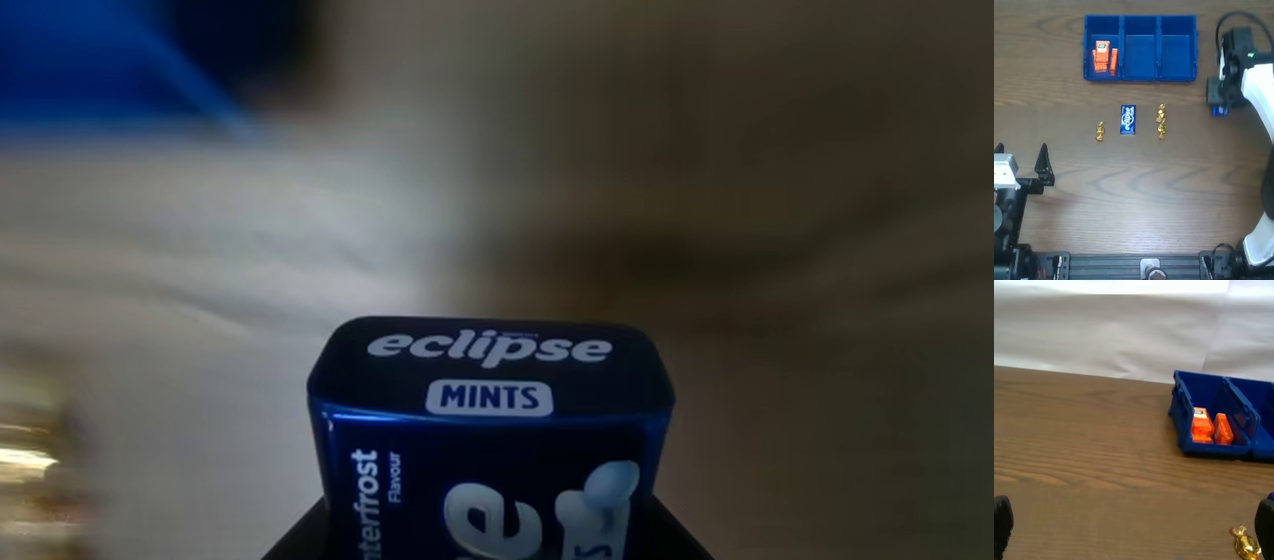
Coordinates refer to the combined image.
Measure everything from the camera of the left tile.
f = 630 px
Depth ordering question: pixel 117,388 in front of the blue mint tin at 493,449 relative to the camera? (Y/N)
N.
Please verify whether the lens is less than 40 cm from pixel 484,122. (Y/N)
Y.
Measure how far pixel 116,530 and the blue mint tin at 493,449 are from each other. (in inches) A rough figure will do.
About 7 in.
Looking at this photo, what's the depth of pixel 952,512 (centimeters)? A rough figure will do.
About 19 cm.
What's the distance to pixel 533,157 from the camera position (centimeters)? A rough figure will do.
About 17 cm.
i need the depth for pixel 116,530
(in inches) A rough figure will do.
About 8 in.
